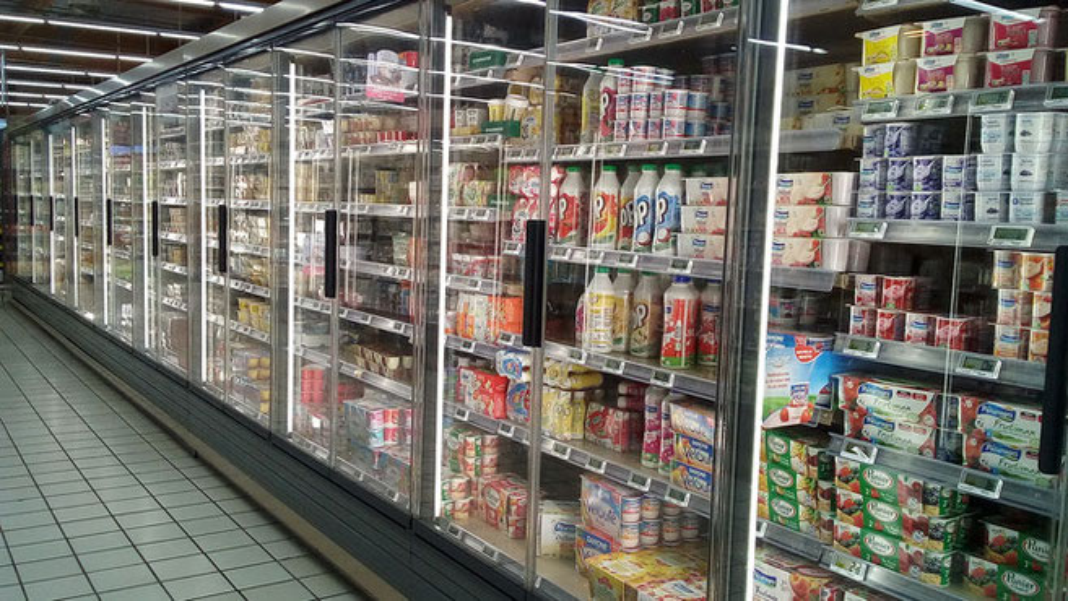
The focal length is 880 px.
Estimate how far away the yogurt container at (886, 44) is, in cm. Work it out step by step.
Edge pixels: (861, 49), (921, 39)
Actual span ≈ 13.9 cm
Span in the image = √((921 - 861)² + (49 - 39)²) = 61 px
Distance = focal length · actual span / span in the image = 880 · 13.9 / 61 = 200.5 cm
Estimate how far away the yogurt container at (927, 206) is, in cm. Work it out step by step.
Edge pixels: (909, 207), (940, 207)
Actual span ≈ 7.1 cm
Span in the image = 940 - 909 = 31 px
Distance = focal length · actual span / span in the image = 880 · 7.1 / 31 = 201.5 cm
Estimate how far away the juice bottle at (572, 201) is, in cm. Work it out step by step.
Edge pixels: (572, 166), (569, 244)
Actual span ≈ 25.7 cm
Span in the image = √((572 - 569)² + (244 - 166)²) = 78 px
Distance = focal length · actual span / span in the image = 880 · 25.7 / 78 = 289.9 cm
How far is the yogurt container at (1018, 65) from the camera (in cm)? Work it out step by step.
Edge pixels: (984, 70), (1052, 65)
Actual span ≈ 13.9 cm
Span in the image = √((1052 - 984)² + (70 - 65)²) = 68 px
Distance = focal length · actual span / span in the image = 880 · 13.9 / 68 = 179.9 cm
